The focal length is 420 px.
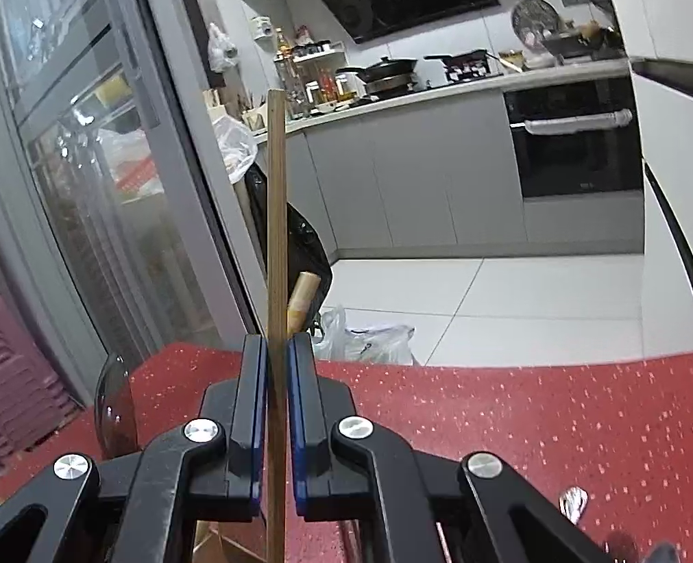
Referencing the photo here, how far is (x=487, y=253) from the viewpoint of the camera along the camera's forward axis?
1.853 metres

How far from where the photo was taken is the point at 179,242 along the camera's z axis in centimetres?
74.0

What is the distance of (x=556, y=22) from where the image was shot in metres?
1.529

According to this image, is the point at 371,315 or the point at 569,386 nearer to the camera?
the point at 569,386

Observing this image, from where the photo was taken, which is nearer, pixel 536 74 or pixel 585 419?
pixel 585 419

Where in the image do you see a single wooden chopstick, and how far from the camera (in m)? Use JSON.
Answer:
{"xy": [277, 213], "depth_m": 0.135}

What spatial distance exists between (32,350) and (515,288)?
180.1 centimetres

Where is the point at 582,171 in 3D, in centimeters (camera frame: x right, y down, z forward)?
(95.4, -39.9, 144.4)

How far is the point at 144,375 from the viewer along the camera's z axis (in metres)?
0.565

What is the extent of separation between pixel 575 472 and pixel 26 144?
1.172 meters

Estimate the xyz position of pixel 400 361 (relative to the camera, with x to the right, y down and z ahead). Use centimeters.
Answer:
(15.2, 21.9, 114.5)

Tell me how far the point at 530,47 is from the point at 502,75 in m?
0.451

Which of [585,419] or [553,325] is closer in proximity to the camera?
[585,419]

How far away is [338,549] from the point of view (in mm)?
271

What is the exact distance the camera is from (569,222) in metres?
1.574

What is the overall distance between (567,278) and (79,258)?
5.481 feet

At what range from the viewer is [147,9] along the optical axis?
405mm

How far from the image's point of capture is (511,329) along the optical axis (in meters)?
1.378
